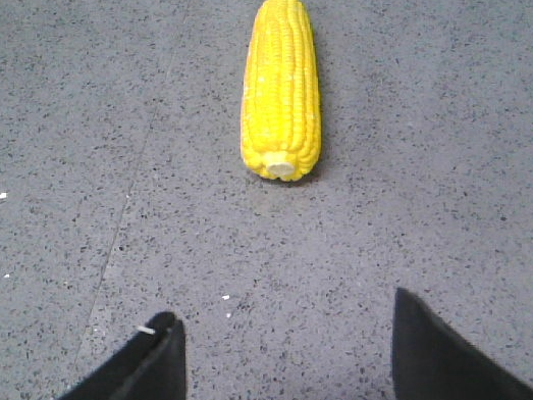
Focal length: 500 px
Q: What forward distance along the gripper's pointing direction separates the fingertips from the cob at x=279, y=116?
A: 204 mm forward.
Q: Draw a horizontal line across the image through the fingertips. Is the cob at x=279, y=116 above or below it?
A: Above.
